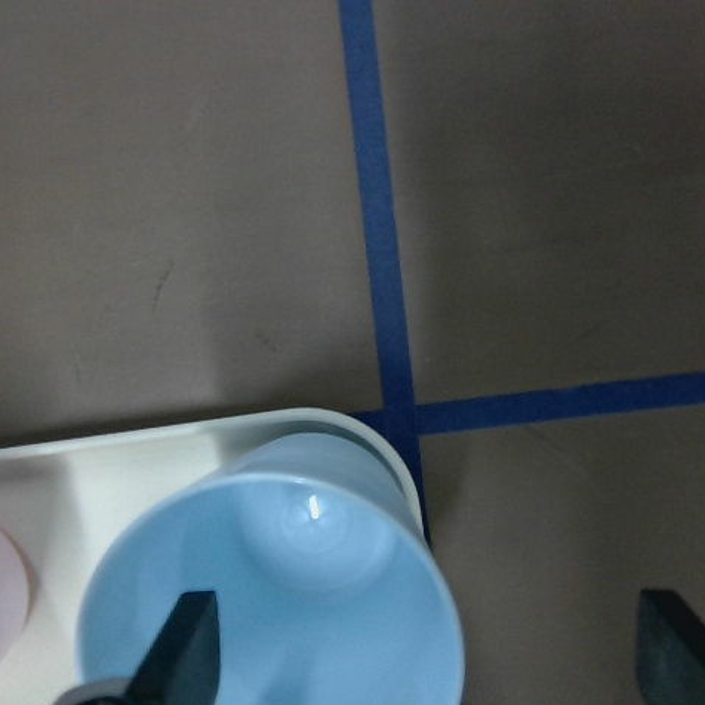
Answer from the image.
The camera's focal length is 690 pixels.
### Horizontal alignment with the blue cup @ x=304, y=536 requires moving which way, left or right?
left

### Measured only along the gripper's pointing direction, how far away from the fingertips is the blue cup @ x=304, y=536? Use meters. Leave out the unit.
0.06

